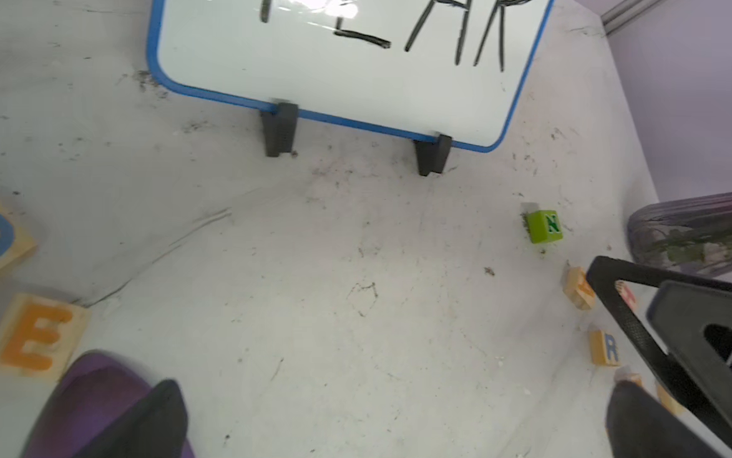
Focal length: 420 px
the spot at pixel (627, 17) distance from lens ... 70 centimetres.
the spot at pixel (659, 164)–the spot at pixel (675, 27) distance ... 22 centimetres.
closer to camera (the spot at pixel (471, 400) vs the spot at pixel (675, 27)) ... The spot at pixel (471, 400).
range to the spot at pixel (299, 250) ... 29 centimetres.
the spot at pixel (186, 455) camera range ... 21 centimetres.
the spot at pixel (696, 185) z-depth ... 63 centimetres.
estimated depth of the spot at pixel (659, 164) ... 68 centimetres.
